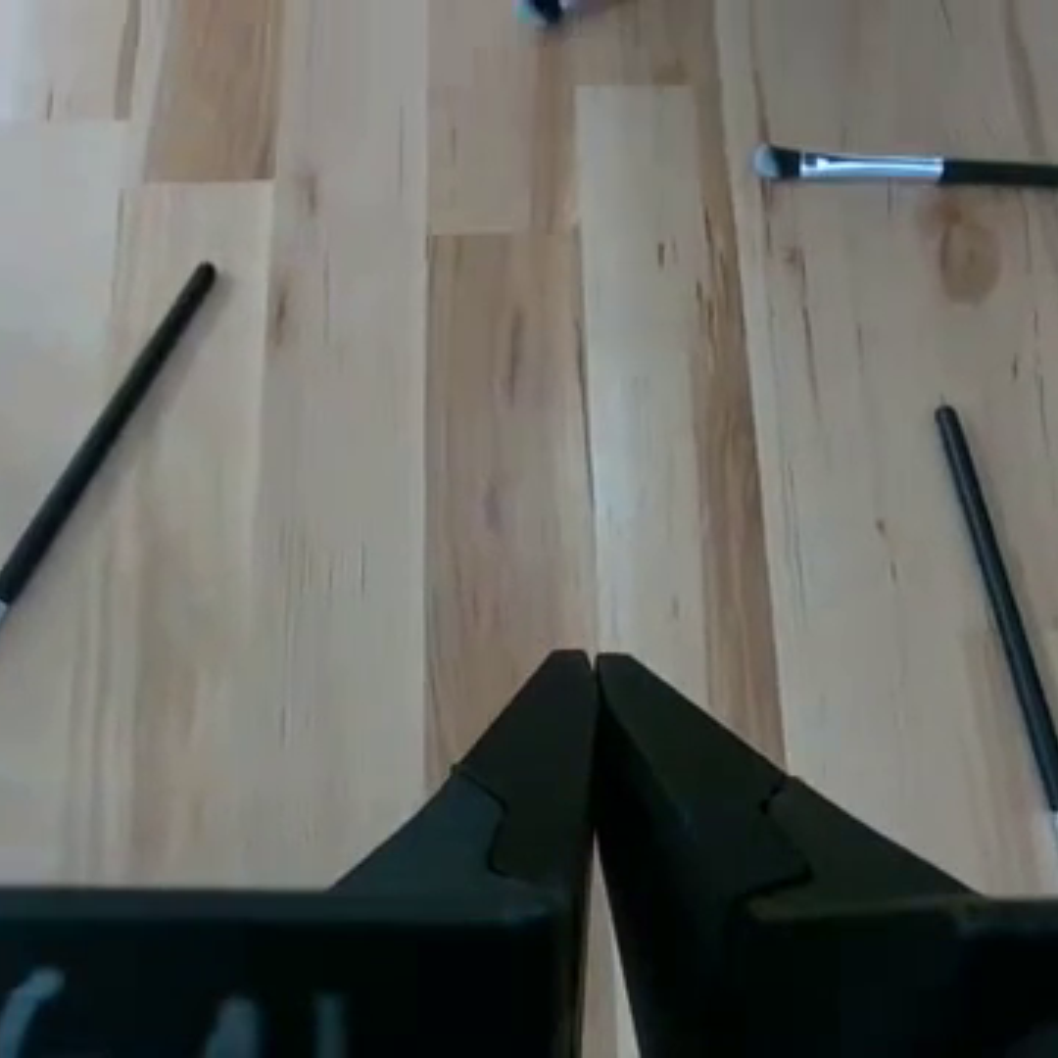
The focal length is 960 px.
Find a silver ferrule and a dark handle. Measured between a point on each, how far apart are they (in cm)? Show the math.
Silver ferrule: at (821, 166), depth ~ 27.2 cm
Dark handle: at (57, 509), depth ~ 24.4 cm
Difference across the image ~ 22.8 cm
Depth difference = 27.2 - 24.4 = 2.8 cm
Straight-line distance = sqrt(difference across the image**2 + depth difference**2) = sqrt(22.8**2 + 2.8**2) = 23.0 cm
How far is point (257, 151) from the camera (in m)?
0.276
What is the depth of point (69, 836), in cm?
22.4
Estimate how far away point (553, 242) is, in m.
0.268
